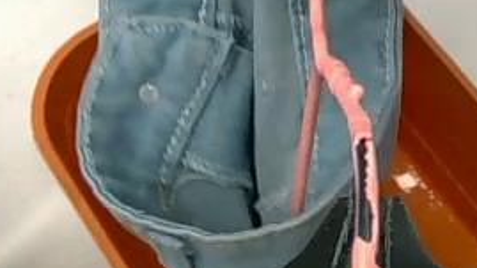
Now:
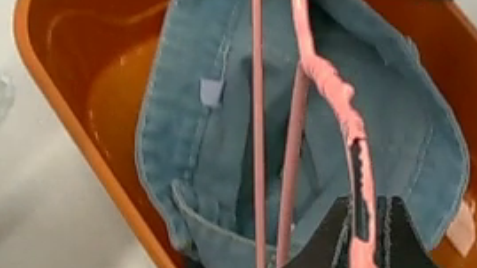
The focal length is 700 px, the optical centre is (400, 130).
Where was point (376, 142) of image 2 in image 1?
hidden
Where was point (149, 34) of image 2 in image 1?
hidden
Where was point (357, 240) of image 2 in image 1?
on the gripper
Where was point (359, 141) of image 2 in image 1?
moved
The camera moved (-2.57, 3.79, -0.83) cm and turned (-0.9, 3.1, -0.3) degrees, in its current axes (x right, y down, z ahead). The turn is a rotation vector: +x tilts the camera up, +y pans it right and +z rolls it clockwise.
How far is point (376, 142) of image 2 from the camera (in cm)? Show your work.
Same point in image 1: hidden, so can't triangulate
Depth ≈ 53.1 cm
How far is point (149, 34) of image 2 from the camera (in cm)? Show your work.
Same point in image 1: hidden, so can't triangulate
Depth ≈ 60.9 cm
